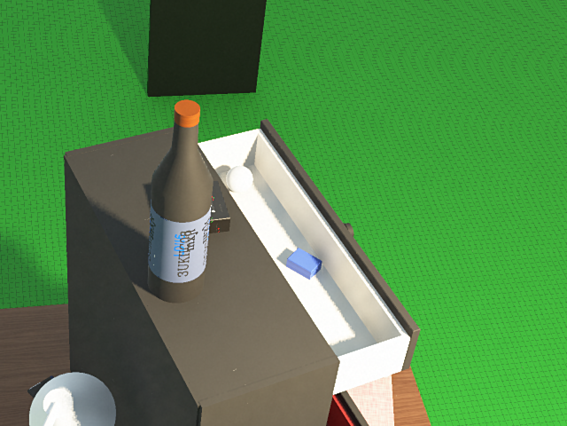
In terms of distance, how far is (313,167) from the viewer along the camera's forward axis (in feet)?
12.308

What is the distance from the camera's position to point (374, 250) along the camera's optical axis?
3.509 m

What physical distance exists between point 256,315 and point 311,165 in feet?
7.339

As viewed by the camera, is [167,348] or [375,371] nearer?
[167,348]

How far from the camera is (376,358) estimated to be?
157.5 cm

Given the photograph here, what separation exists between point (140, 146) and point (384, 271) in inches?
70.54

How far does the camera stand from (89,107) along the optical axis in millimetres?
3843

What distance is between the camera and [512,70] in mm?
4256

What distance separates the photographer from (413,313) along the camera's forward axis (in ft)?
10.965

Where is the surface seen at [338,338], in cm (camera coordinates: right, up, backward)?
(7.9, -17.8, -165.6)

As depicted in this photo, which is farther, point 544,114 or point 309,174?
point 544,114

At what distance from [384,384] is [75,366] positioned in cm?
56.0

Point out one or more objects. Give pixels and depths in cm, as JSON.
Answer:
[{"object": "block", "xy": [304, 264], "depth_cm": 172.8}, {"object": "ball", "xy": [239, 179], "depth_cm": 182.1}]

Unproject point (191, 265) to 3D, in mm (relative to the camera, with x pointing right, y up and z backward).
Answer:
(-118, -68, -1500)

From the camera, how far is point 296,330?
1.531 m

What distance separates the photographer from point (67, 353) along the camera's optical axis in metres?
2.104

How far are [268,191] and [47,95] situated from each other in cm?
217.3
